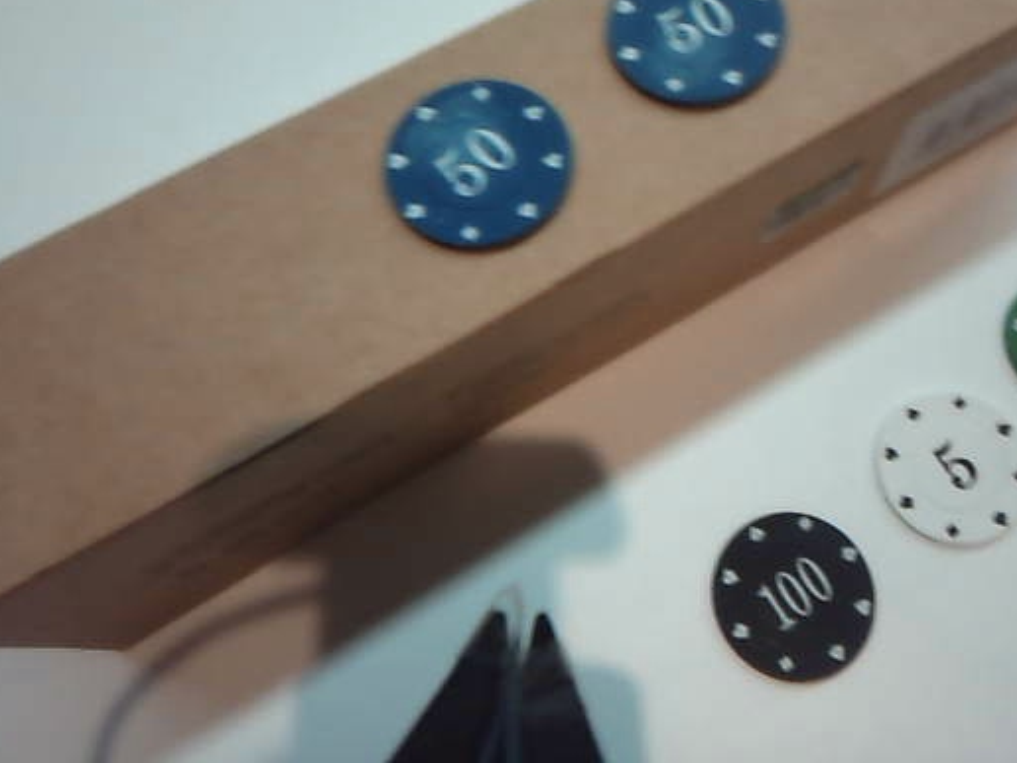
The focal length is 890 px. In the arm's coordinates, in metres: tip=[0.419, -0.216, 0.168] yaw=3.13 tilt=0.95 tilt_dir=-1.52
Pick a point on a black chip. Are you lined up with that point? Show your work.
Black chip: at (793, 590)
Spot straight below the gripper: (598, 685)
Error right in the picture: about 0.047 m
Error up in the picture: about 0.023 m
Picture right, in the arm's axes = (cos(yaw), sin(yaw)) = (cos(3.13), sin(3.13)) = (-1.000, 0.012)
Picture up, in the arm's axes = (-sin(yaw), cos(yaw)) = (-0.012, -1.000)
Move = error right * picture right + error up * picture up = 0.047 * (-1.000, 0.012) + 0.023 * (-0.012, -1.000) = (-0.047, -0.022) m
New position = tip + move = (0.419, -0.216) + (-0.047, -0.022) = (0.372, -0.238) m
Length of the move = sqrt((-0.047)^2 + (-0.022)^2) = 0.052 m
Lined up (within 0.02 m)? 0.052 >= 0.02, so no
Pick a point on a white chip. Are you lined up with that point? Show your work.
White chip: at (950, 458)
Spot straight below the gripper: (598, 685)
Error right in the picture: about 0.088 m
Error up in the picture: about 0.055 m
Picture right, in the arm's axes = (cos(yaw), sin(yaw)) = (cos(3.13), sin(3.13)) = (-1.000, 0.012)
Picture up, in the arm's axes = (-sin(yaw), cos(yaw)) = (-0.012, -1.000)
Move = error right * picture right + error up * picture up = 0.088 * (-1.000, 0.012) + 0.055 * (-0.012, -1.000) = (-0.089, -0.054) m
New position = tip + move = (0.419, -0.216) + (-0.089, -0.054) = (0.330, -0.270) m
Length of the move = sqrt((-0.089)^2 + (-0.054)^2) = 0.104 m
Lined up (within 0.02 m)? 0.104 >= 0.02, so no
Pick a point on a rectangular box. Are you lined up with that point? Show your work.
Rectangular box: at (205, 367)
Spot straight below the gripper: (598, 685)
Error right in the picture: about -0.071 m
Error up in the picture: about 0.051 m
Picture right, in the arm's axes = (cos(yaw), sin(yaw)) = (cos(3.13), sin(3.13)) = (-1.000, 0.012)
Picture up, in the arm's axes = (-sin(yaw), cos(yaw)) = (-0.012, -1.000)
Move = error right * picture right + error up * picture up = -0.071 * (-1.000, 0.012) + 0.051 * (-0.012, -1.000) = (0.070, -0.052) m
New position = tip + move = (0.419, -0.216) + (0.070, -0.052) = (0.489, -0.268) m
Length of the move = sqrt(0.070^2 + (-0.052)^2) = 0.087 m
Lined up (within 0.02 m)? 0.087 >= 0.02, so no
